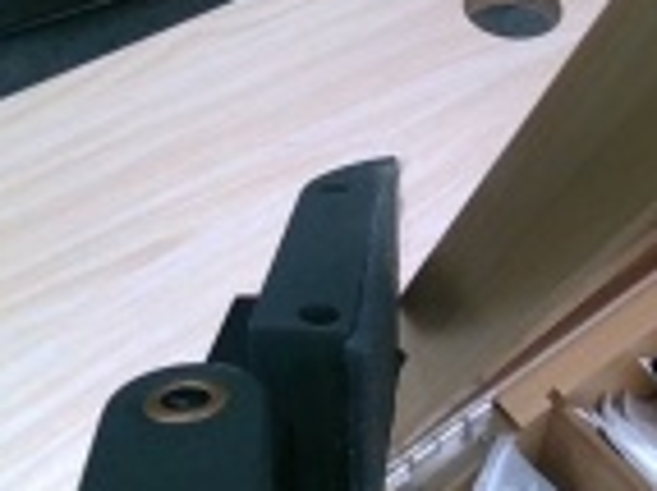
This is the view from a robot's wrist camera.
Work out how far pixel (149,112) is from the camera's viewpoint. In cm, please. About 44.9 cm.
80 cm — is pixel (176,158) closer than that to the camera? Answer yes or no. Yes.
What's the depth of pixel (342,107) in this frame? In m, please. About 0.446 m.
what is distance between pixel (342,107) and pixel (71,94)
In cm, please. About 12.1 cm.
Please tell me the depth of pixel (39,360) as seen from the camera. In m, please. About 0.371 m.
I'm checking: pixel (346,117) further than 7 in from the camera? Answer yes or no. Yes.
